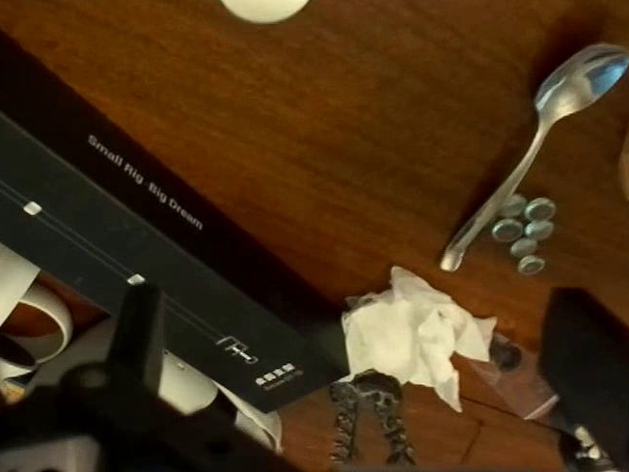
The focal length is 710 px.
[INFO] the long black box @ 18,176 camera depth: 15.4in
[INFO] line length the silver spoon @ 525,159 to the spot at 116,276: 10.9in
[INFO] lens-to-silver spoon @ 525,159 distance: 19.0in
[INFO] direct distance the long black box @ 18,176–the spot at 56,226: 1.7in
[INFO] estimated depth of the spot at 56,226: 16.5in
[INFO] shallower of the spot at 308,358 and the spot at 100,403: the spot at 100,403
